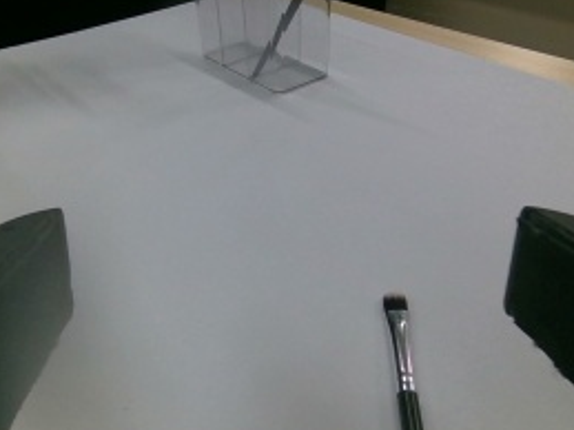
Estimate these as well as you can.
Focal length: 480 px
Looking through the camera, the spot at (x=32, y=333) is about 0.07m away.
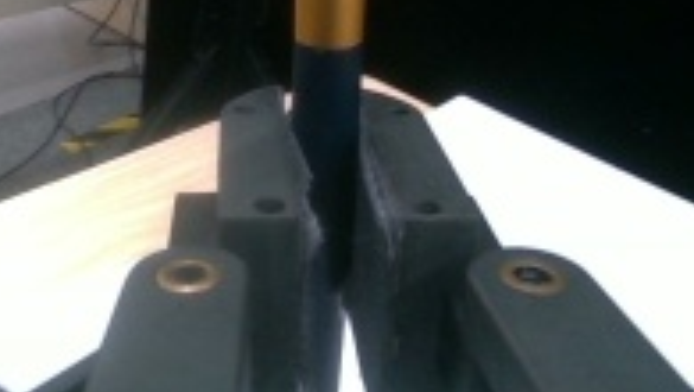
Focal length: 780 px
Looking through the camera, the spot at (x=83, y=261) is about 0.40m away.
